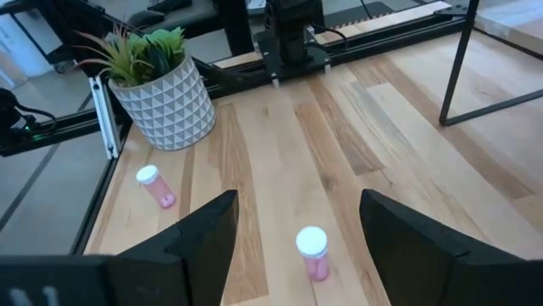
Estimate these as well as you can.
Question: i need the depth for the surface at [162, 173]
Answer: 0.431 m

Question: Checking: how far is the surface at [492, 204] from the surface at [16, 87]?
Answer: 4.635 m

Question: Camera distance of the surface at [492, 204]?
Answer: 0.285 m

